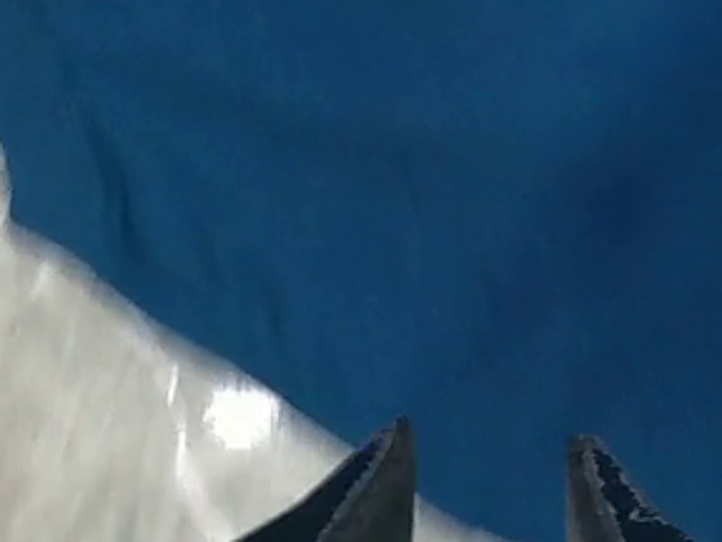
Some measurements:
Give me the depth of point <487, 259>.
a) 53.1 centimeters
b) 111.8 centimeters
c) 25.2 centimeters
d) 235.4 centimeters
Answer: c) 25.2 centimeters
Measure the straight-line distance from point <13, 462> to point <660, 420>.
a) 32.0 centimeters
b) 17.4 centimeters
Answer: b) 17.4 centimeters
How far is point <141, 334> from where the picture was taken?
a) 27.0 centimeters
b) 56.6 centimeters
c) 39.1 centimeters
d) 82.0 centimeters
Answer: a) 27.0 centimeters
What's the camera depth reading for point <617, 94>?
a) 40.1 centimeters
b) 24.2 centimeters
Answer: b) 24.2 centimeters
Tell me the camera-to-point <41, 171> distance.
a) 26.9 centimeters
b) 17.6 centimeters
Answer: a) 26.9 centimeters
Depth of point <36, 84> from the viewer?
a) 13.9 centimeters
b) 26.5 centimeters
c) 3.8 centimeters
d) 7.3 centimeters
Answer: b) 26.5 centimeters
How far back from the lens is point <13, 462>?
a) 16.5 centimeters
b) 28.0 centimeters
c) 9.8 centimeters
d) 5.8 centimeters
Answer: b) 28.0 centimeters
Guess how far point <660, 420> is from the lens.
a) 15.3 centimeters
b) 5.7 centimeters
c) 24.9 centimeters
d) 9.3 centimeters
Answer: c) 24.9 centimeters
